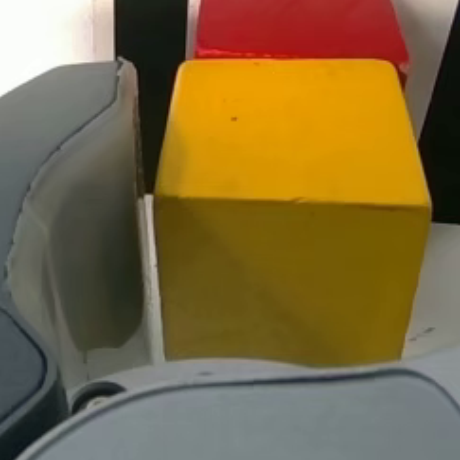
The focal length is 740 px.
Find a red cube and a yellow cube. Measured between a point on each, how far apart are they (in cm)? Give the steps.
Red cube: at (301, 21), depth ≈ 14.9 cm
Yellow cube: at (294, 195), depth ≈ 11.0 cm
Gap across the image ≈ 3.4 cm
Depth gap = 14.9 - 11.0 = 3.9 cm
Straight-line distance = √(gap across the image² + depth gap²) = √(3.4² + 3.9²) = 5.2 cm
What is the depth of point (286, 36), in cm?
14.5
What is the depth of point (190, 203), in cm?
11.2
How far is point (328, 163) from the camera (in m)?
0.115
